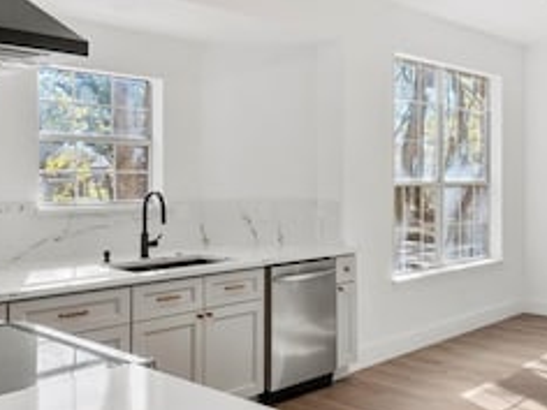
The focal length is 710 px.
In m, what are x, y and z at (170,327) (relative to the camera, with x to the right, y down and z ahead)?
(-0.52, 0.62, 3.69)

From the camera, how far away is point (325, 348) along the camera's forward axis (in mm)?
4569

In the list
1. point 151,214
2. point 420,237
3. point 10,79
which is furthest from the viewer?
point 420,237

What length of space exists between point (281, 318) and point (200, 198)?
1214mm

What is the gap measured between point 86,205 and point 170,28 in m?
1.22

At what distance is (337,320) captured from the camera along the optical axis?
4.65m

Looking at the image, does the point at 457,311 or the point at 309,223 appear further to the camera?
the point at 457,311

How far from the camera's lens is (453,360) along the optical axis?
5.21 metres

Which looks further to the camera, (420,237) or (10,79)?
(420,237)

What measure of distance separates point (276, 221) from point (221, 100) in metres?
0.96

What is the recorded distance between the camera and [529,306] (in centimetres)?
685

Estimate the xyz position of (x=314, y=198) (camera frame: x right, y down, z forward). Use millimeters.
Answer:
(285, -55, 4848)

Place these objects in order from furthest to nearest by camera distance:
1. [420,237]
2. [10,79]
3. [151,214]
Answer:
1. [420,237]
2. [151,214]
3. [10,79]

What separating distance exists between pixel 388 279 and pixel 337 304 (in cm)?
71

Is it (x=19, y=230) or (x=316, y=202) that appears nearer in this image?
(x=19, y=230)

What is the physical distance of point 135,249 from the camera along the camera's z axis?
4.62 metres

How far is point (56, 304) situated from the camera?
3.21 m

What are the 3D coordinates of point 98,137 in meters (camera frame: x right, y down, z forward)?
(-1.10, -0.43, 4.51)

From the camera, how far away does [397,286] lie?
5290 mm

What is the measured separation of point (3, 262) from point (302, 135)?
2072 mm

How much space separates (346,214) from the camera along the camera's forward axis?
480 cm

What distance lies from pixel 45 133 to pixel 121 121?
60 centimetres

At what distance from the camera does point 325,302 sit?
4549mm
